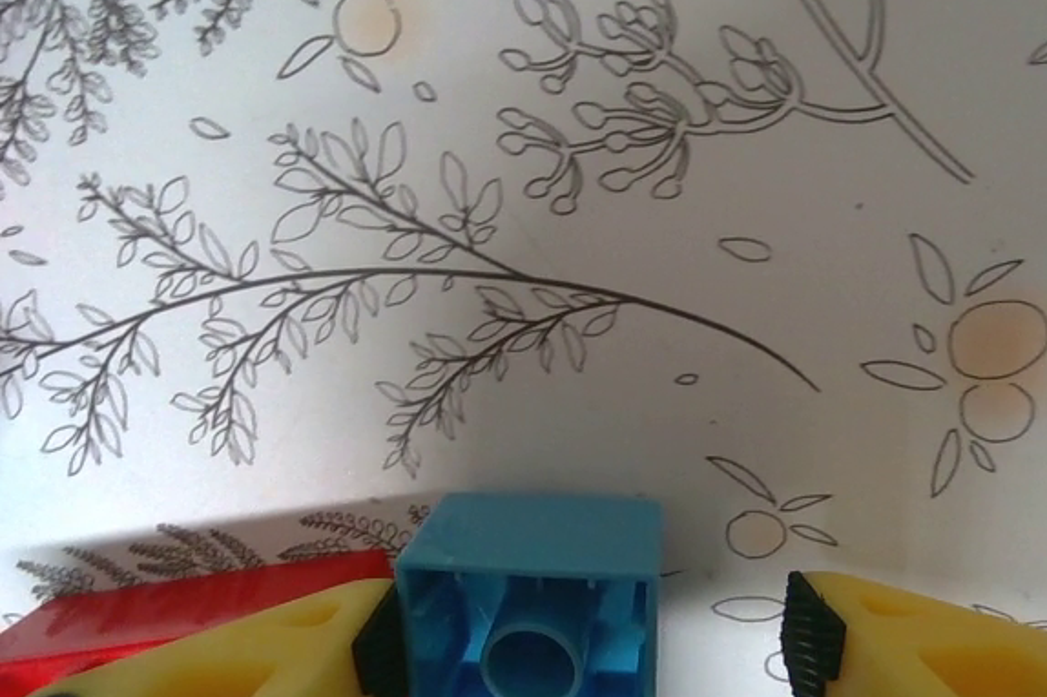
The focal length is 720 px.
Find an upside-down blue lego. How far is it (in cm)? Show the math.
Location: (539, 612)
Endpoints: (404, 634), (657, 634)
Size in the image = 657 - 404 = 253 px
True size ≈ 3.2 cm
Depth = focal length · true size / size in the image = 720 · 3.2 / 253 = 9.1 cm
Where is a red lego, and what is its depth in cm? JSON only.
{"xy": [183, 603], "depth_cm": 11.1}
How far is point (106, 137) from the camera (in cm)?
10.3
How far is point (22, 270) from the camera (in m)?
0.11
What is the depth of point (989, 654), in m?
0.07
